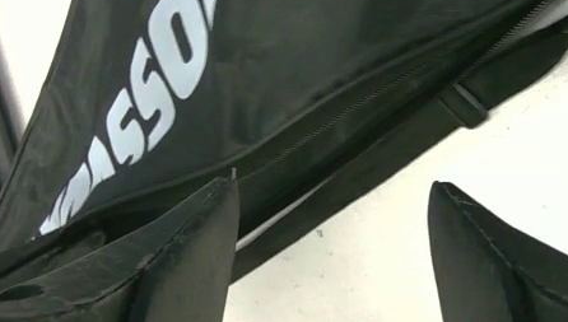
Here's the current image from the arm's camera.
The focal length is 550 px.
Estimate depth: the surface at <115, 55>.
That's 339 millimeters.
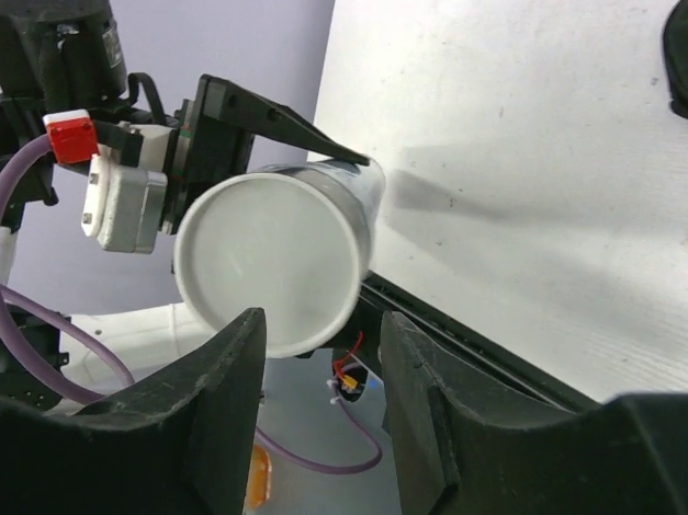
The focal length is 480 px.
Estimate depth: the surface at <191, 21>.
That's 690 millimeters.
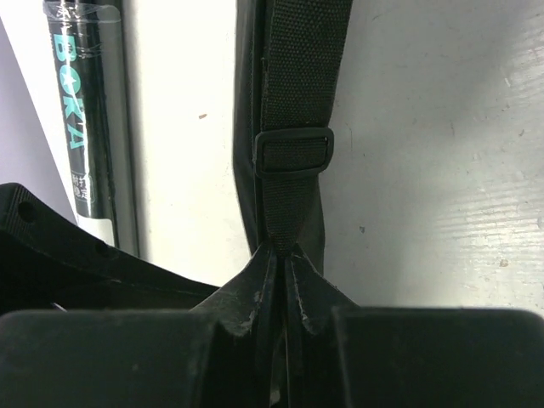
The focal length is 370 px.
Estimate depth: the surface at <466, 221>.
That's 220 millimeters.
